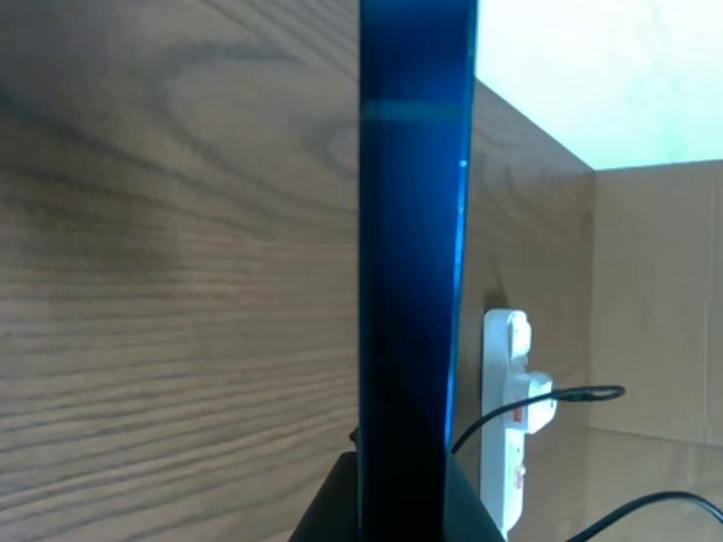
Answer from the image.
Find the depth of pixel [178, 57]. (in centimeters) 25.2 centimeters.
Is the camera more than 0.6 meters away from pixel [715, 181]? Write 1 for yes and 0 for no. 1
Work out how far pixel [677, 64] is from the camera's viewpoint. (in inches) Somewhere near 18.3 inches.
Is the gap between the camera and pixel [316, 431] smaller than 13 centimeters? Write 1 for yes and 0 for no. 0
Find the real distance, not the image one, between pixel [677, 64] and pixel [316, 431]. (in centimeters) I'd say 41.4 centimeters.
